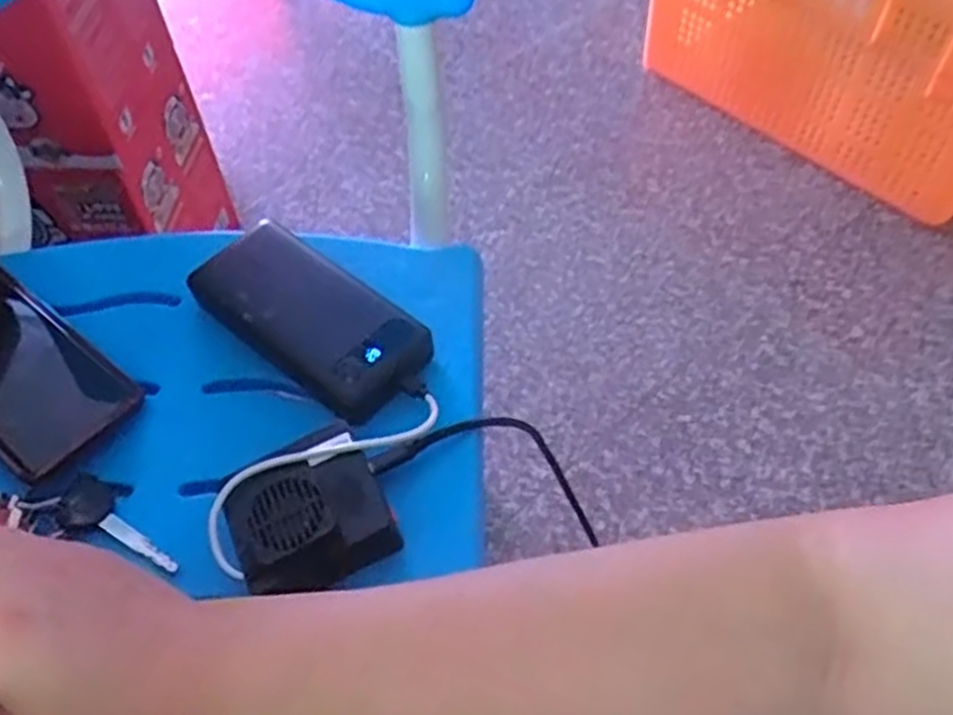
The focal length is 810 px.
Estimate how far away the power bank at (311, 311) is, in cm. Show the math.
Opposite edges: (224, 247), (415, 394)
Physical size ≈ 15.2 cm
Size in the image = √((415 − 224)² + (394 − 247)²) = 241 px
Distance = focal length × physical size ÷ size in the image = 810 × 15.2 ÷ 241 = 51.1 cm
